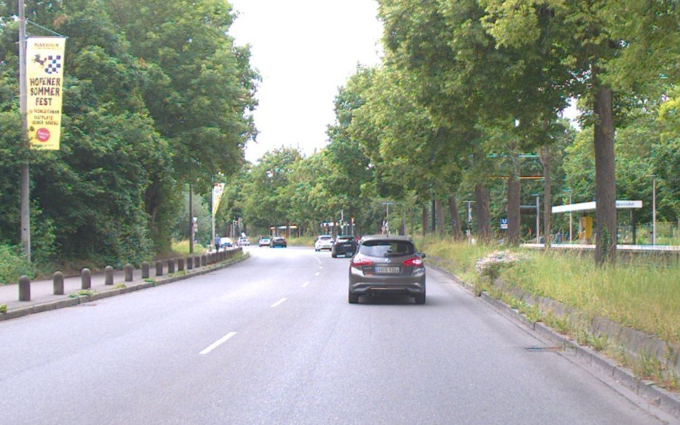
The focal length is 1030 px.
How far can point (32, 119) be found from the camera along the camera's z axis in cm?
3487

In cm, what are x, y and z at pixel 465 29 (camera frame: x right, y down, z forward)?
(254, -353, 2088)

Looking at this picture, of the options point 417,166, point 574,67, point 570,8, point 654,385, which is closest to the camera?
point 654,385

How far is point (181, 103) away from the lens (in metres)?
53.0

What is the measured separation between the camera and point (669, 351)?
1083cm

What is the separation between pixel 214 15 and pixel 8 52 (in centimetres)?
2197

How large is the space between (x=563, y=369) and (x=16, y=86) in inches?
1184

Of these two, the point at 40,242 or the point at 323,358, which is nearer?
the point at 323,358

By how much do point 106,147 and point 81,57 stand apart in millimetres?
4131

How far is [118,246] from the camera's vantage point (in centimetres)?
4468

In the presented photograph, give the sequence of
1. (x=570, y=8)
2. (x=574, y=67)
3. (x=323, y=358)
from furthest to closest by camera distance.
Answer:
1. (x=574, y=67)
2. (x=570, y=8)
3. (x=323, y=358)

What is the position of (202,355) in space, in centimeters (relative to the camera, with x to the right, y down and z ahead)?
(-178, 177, 1355)

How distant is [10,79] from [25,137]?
439 centimetres

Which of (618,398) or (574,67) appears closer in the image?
(618,398)

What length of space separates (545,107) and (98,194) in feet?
64.7

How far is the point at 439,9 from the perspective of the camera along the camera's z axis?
72.0 ft

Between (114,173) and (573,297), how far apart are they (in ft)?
85.7

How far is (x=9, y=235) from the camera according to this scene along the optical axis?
35466mm

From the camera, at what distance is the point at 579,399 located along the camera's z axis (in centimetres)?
991

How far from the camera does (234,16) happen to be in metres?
61.3

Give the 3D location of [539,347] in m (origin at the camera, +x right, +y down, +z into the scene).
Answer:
(2.88, 1.86, 14.76)

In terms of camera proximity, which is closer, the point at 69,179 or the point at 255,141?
the point at 69,179

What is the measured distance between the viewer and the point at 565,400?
9.86 m
